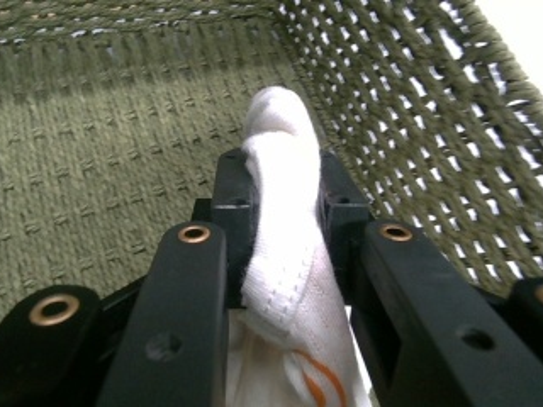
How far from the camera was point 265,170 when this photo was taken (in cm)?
9.9

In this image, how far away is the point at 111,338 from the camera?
66 millimetres

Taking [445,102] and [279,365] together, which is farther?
[445,102]

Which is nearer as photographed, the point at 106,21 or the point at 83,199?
the point at 83,199

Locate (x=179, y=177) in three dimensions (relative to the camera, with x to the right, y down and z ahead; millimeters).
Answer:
(-52, -15, 205)

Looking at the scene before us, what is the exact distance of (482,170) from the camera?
15.2 cm

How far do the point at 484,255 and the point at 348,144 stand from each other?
9.9cm

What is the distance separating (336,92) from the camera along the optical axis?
22.6cm

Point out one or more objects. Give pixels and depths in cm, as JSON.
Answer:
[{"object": "cloth", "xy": [284, 236], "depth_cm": 8.9}, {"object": "basket floor", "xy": [48, 170], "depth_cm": 18.7}]

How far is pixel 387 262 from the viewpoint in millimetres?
71

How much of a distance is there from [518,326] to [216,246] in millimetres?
56

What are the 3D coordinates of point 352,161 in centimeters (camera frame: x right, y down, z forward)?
(4.9, -2.6, 23.0)

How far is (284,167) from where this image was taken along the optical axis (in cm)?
9.9

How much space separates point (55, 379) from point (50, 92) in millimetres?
202

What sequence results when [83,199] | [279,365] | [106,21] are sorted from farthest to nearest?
[106,21] → [83,199] → [279,365]

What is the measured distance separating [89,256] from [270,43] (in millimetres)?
185

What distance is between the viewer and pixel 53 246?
0.574ft

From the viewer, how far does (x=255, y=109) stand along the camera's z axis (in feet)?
0.399
